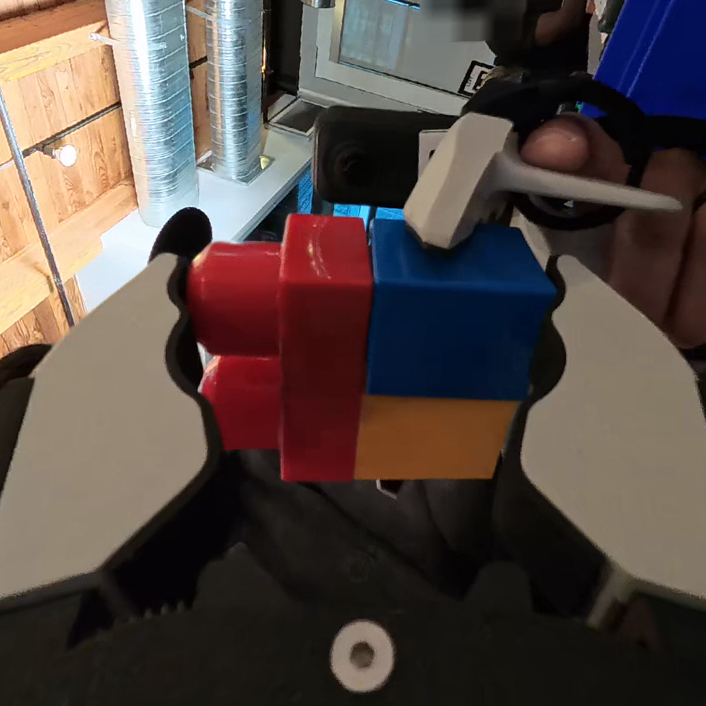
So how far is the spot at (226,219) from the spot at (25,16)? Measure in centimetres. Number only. 162
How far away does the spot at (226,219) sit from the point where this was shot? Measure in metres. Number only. 3.80
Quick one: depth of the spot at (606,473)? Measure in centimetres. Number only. 7
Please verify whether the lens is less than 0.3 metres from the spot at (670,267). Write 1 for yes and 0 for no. 1
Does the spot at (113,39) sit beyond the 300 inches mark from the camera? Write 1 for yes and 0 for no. 0
